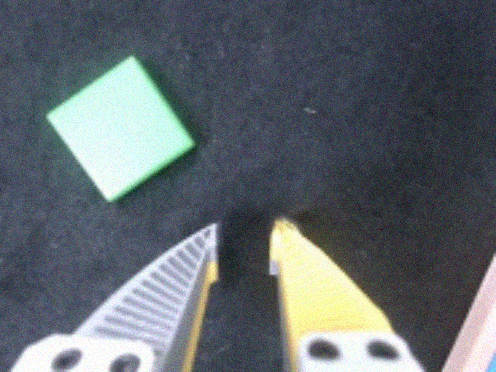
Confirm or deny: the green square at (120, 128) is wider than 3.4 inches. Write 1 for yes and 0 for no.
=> 0
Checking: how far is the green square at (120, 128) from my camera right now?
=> roughly 4.5 inches
